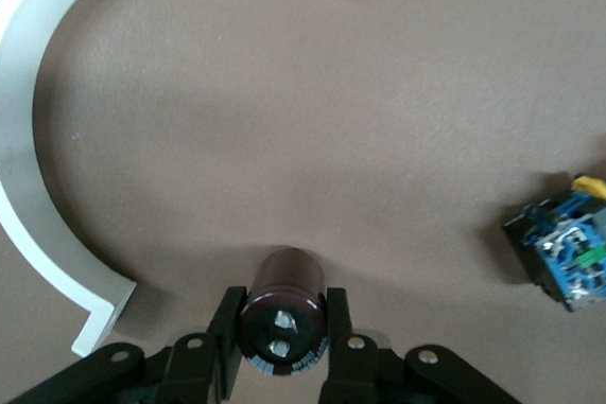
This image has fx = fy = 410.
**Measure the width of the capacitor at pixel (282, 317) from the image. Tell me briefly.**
The capacitor at pixel (282, 317) is approximately 27 mm in width.

